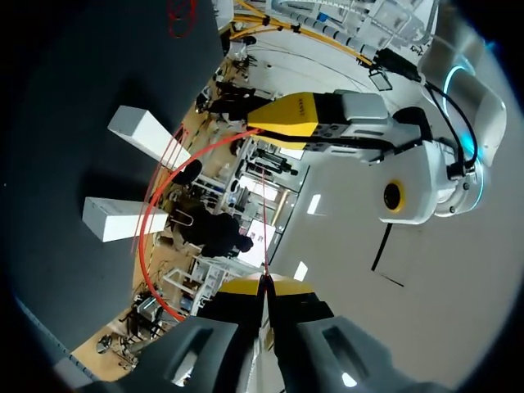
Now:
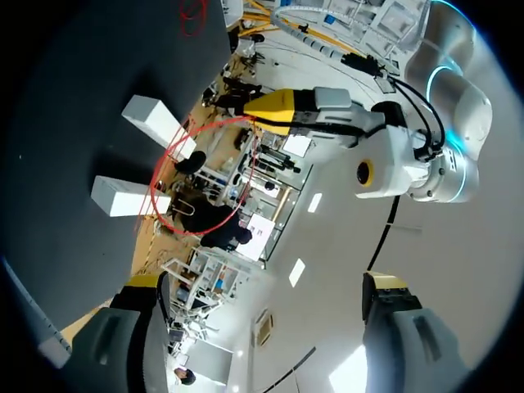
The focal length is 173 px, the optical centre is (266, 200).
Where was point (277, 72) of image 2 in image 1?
[269, 74]
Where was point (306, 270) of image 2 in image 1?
[309, 273]
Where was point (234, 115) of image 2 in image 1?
[229, 120]
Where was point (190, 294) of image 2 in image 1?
[194, 303]
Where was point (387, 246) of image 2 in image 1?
[390, 244]
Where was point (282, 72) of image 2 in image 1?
[275, 74]
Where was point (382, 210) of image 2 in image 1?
hidden
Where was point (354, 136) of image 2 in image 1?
[379, 150]
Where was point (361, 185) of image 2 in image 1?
[389, 210]
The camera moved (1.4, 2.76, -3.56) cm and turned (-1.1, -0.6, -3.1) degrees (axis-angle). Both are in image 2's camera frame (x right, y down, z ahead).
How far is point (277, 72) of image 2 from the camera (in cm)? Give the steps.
In image 1: (269, 74)
Lens distortion: too large to triangulate
Estimated depth ≈ 244.1 cm
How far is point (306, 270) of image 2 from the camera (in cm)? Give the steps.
In image 1: (309, 273)
Lens distortion: too large to triangulate
Estimated depth ≈ 332.7 cm
